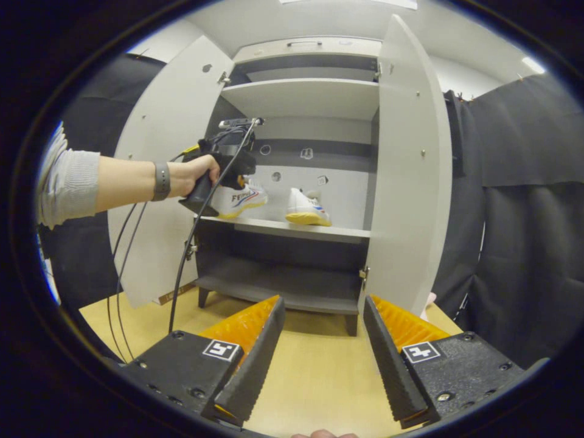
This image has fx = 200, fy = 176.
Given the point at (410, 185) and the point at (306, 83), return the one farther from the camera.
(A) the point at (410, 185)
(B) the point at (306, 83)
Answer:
B
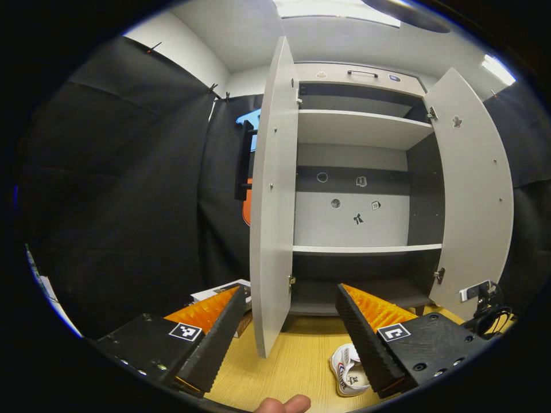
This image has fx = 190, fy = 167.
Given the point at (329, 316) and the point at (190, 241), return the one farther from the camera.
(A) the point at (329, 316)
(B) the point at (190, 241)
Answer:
B
